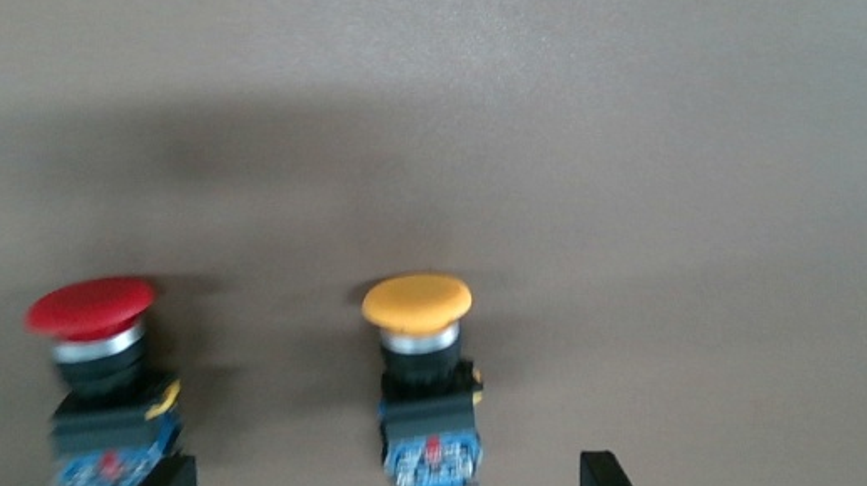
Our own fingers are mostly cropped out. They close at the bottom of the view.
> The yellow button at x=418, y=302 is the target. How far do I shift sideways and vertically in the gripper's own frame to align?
right 0.7 centimetres / up 2.4 centimetres
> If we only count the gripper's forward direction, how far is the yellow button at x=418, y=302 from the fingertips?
7.6 centimetres
